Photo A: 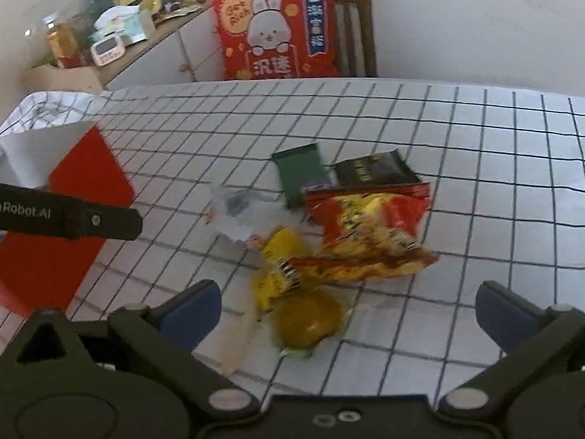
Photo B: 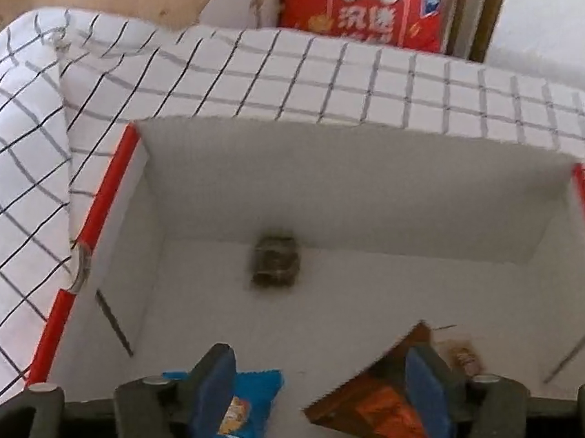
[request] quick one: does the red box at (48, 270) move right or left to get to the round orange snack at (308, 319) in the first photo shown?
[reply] right
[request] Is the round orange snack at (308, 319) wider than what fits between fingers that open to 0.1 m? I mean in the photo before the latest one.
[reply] No.
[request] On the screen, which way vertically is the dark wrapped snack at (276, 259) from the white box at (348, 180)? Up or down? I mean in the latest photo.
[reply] down
